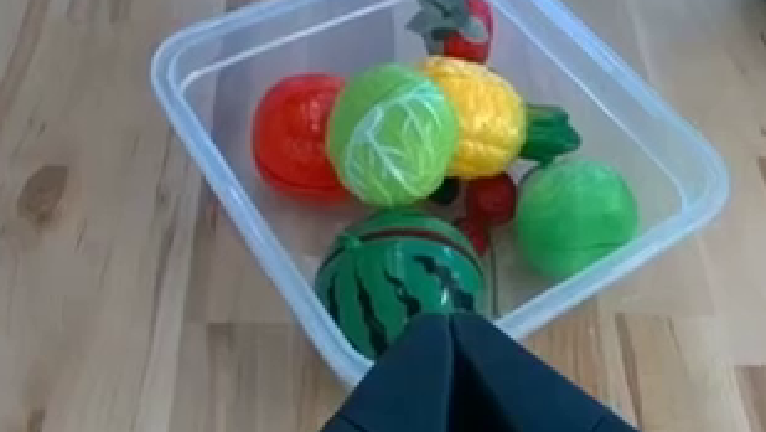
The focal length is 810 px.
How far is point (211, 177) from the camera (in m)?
0.29
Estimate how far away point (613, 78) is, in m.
0.34
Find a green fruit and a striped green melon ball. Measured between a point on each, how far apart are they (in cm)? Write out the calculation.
Green fruit: pixel (576, 219), depth: about 32.3 cm
Striped green melon ball: pixel (395, 120), depth: about 28.4 cm
Gap in the image plane: about 8.2 cm
Depth gap = 32.3 - 28.4 = 3.9 cm
Total distance = sqrt(gap in the image plane^2 + depth gap^2) = sqrt(8.2^2 + 3.9^2) = 9.1 cm
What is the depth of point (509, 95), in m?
0.35
